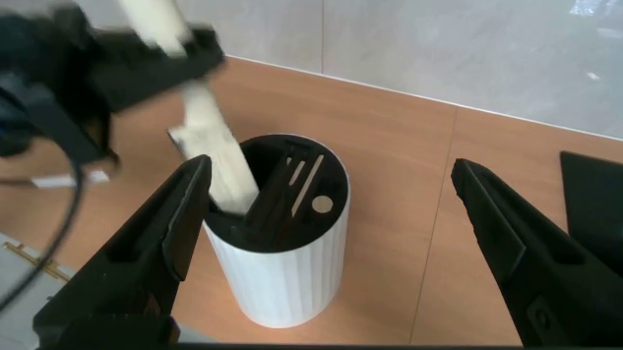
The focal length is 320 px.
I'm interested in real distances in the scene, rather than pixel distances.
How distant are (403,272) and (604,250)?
299 mm

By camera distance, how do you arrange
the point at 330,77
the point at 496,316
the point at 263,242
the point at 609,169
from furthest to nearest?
the point at 330,77, the point at 609,169, the point at 496,316, the point at 263,242

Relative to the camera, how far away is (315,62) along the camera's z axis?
2.550 ft

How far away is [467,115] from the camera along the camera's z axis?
2.217 ft

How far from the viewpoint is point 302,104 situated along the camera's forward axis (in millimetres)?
729

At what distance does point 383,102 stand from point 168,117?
48.4cm

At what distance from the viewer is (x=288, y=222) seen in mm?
283

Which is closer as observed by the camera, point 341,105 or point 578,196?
point 578,196

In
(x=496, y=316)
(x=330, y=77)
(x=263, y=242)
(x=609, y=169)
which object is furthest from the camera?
(x=330, y=77)

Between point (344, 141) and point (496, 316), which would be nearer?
point (496, 316)

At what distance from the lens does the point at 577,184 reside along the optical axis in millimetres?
546

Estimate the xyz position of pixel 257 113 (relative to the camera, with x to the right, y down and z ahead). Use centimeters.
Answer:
(-12.0, -13.7, 71.5)

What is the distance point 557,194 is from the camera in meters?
0.537

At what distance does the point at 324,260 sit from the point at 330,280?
0.222 feet

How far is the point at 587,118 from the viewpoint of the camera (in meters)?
0.625

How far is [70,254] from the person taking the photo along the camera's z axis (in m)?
0.504

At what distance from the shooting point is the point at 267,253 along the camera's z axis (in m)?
0.265

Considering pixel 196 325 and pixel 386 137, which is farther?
pixel 386 137

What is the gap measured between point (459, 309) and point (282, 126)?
1.505 ft

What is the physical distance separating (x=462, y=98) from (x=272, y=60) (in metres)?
0.466

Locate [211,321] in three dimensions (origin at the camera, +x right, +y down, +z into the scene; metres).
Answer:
(-0.134, 0.197, 0.428)

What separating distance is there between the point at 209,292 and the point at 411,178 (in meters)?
0.379

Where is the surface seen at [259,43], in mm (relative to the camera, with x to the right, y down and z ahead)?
(-130, -329, 800)
